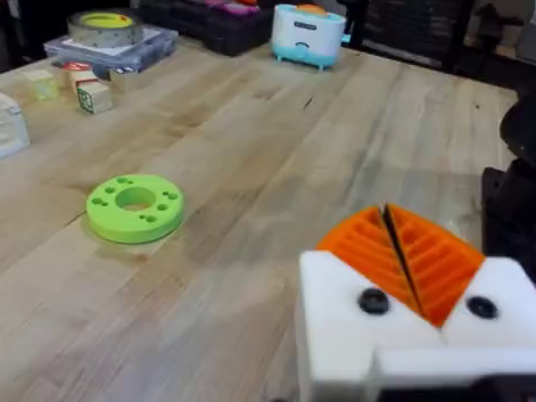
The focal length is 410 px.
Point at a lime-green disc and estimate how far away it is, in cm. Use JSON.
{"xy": [135, 202], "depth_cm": 41.7}
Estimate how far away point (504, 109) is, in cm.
77.1
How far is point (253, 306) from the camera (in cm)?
34.3
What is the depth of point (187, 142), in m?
0.531
